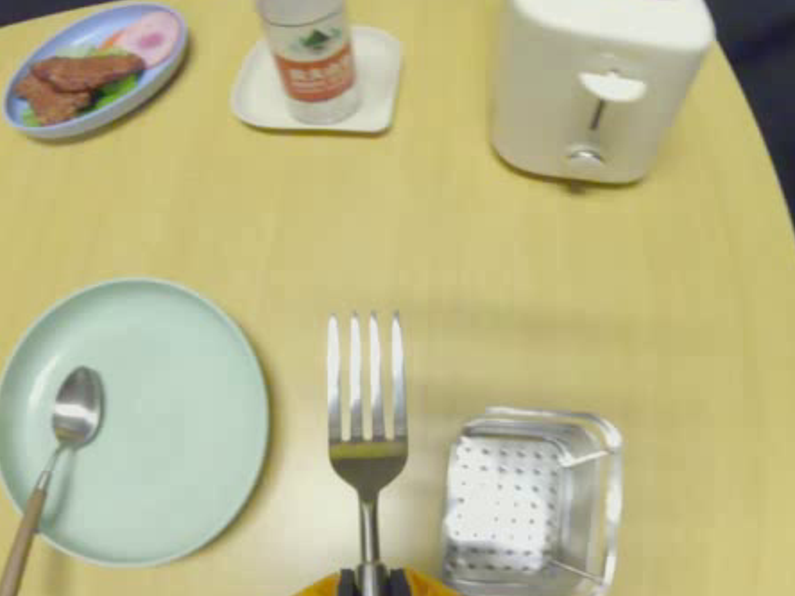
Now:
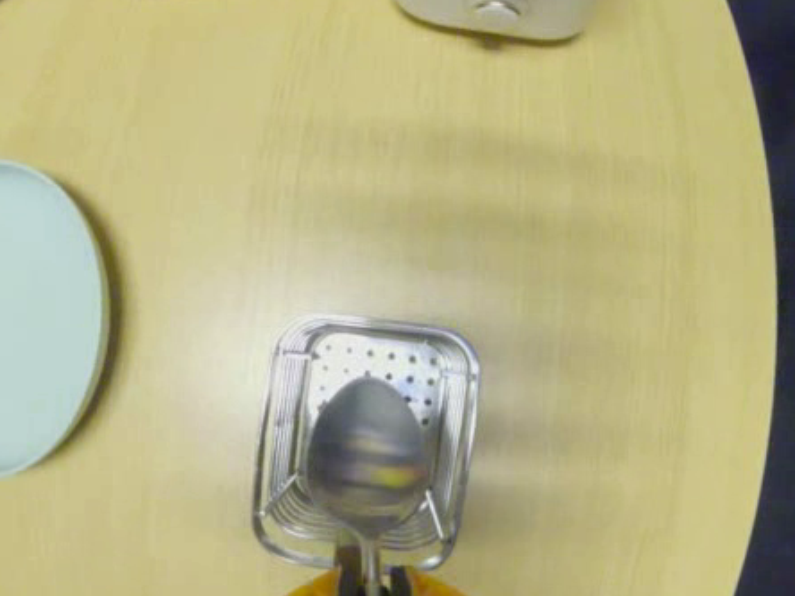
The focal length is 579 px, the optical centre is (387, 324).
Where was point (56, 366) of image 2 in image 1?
[212, 470]
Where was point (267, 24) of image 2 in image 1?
[387, 170]
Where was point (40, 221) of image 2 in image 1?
[199, 337]
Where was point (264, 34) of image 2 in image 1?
[387, 182]
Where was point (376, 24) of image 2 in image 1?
[480, 172]
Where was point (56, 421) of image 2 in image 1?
[212, 519]
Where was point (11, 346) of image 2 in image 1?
[162, 450]
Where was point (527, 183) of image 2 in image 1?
[617, 308]
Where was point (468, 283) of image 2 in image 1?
[577, 394]
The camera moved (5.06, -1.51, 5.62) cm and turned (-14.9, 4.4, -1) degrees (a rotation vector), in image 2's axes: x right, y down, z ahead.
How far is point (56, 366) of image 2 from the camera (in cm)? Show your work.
Same point in image 1: (212, 470)
Lens distortion: too large to triangulate
Estimated depth: about 28.9 cm
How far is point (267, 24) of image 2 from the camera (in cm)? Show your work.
Same point in image 1: (387, 170)
Lens distortion: too large to triangulate
Estimated depth: about 31.7 cm
